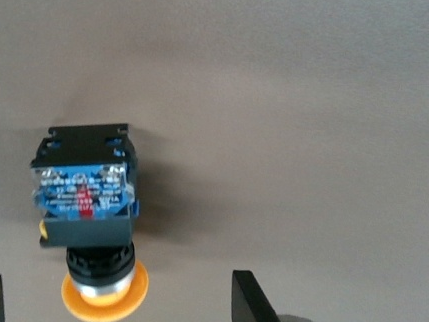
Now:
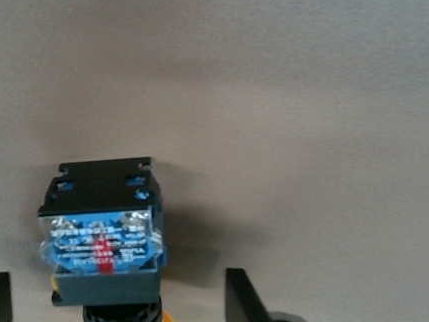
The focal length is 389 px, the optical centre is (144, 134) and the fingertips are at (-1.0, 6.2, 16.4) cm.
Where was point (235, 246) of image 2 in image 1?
[203, 205]
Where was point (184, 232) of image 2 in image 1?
[157, 190]
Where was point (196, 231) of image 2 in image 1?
[168, 190]
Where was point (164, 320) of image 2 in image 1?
[136, 265]
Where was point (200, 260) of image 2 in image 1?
[171, 217]
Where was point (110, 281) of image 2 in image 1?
[90, 225]
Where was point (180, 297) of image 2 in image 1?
[153, 250]
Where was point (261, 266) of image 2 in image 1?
[227, 225]
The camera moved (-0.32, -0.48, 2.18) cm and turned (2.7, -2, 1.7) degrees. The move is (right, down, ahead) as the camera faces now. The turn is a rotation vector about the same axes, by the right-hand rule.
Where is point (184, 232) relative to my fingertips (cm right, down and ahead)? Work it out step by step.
In image 1: (157, 190)
Lens distortion: small
Corrected for the turn = (157, 190) rotated by (-2.7, 2, -1.7) degrees = (173, 208)
Parallax in y = 208 - 232 = -24 px
Pixels from centre = 208 - 134 = 74 px
Depth = (focal length * move down - pixels from centre * move ahead) / parallax = (389 * (-0.48) - 74 * 2.18) / (-24) = (-186.72 - 161.32) / (-24) = -348.04 / (-24) = 14.5 cm
Right of the camera = (x - centre x) * depth / focal length = (184 - 144) * 14.5 / 389 = 1.5 cm
Down from the camera = (y - centre y) * depth / focal length = (232 - 134) * 14.5 / 389 = 3.7 cm
From the fingertips = (right, down, depth) - fingertips = (1.5, 3.7, 14.5) - (-1.0, 6.2, 16.4) = (2.5, -2.5, -1.9) cm
Between the fingers? no
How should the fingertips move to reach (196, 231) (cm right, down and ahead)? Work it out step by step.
In image 1: (168, 190)
Lens distortion: small
Corrected for the turn = (168, 190) rotated by (-2.7, 2, -1.7) degrees = (184, 208)
Parallax in y = 208 - 231 = -23 px
Pixels from centre = 208 - 134 = 74 px
Depth = (focal length * move down - pixels from centre * move ahead) / parallax = (389 * (-0.48) - 74 * 2.18) / (-23) = (-186.72 - 161.32) / (-23) = -348.04 / (-23) = 15.1 cm
Right of the camera = (x - centre x) * depth / focal length = (196 - 144) * 15.1 / 389 = 2.0 cm
Down from the camera = (y - centre y) * depth / focal length = (231 - 134) * 15.1 / 389 = 3.8 cm
From the fingertips = (right, down, depth) - fingertips = (2.0, 3.8, 15.1) - (-1.0, 6.2, 16.4) = (3.0, -2.4, -1.3) cm
Between the fingers? no
